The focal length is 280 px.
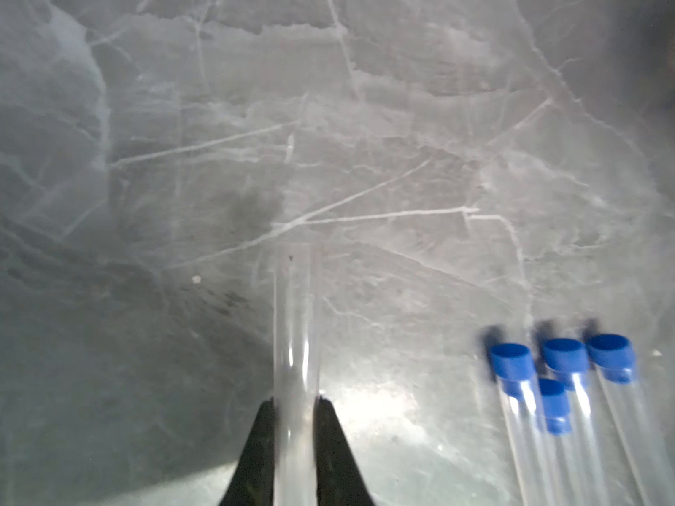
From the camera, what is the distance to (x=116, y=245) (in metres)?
0.091

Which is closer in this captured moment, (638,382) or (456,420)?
(456,420)

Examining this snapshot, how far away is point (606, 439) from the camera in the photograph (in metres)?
0.174

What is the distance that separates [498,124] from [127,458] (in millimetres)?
208

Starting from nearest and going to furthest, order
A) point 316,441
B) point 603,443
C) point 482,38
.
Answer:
point 316,441
point 482,38
point 603,443

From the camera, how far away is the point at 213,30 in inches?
4.11

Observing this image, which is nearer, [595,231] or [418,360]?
[418,360]

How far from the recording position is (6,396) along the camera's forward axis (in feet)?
0.260

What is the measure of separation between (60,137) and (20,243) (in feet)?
0.118

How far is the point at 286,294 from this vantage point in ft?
0.370

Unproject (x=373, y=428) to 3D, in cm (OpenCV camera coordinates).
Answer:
(1.5, 7.1, 12.5)

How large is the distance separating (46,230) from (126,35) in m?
0.071

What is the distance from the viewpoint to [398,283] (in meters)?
0.131

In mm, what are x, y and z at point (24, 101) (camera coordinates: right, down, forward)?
(-105, -48, 82)

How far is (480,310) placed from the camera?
0.146 m

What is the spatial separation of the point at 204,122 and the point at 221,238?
1.66 inches

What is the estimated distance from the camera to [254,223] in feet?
0.357
